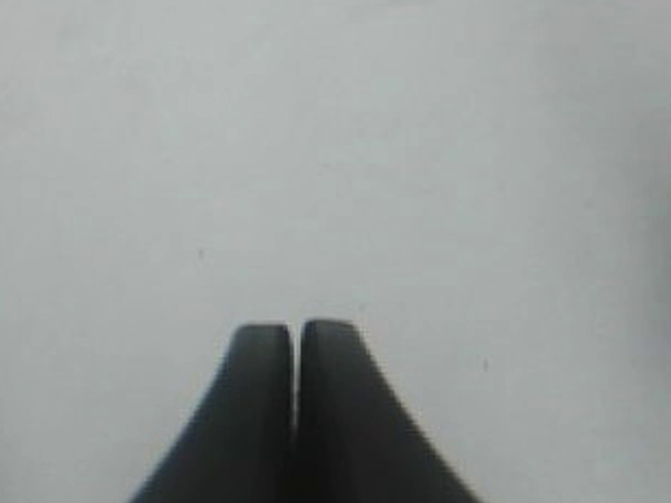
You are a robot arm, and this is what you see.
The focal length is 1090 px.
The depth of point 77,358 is 257 mm.
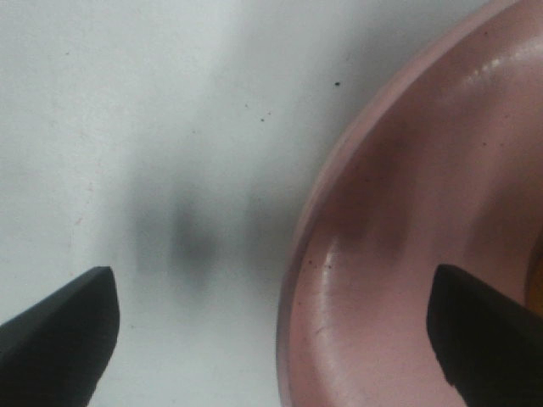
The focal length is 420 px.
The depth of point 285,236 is 144 mm.
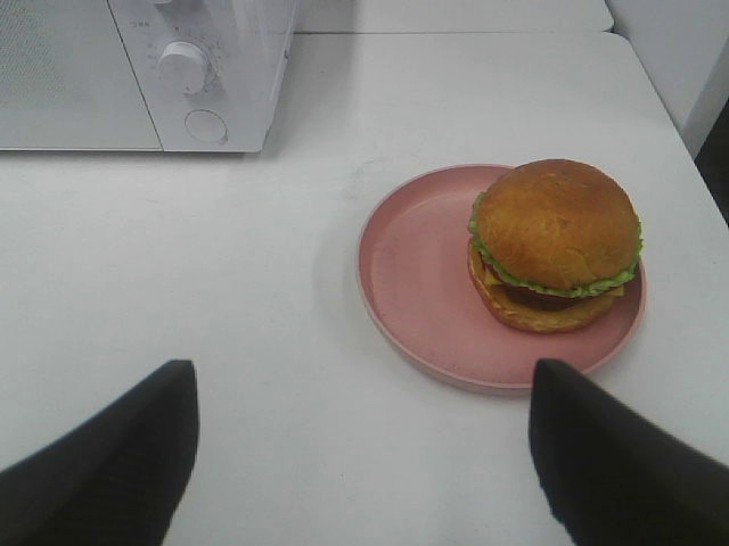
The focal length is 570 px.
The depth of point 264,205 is 500 mm.
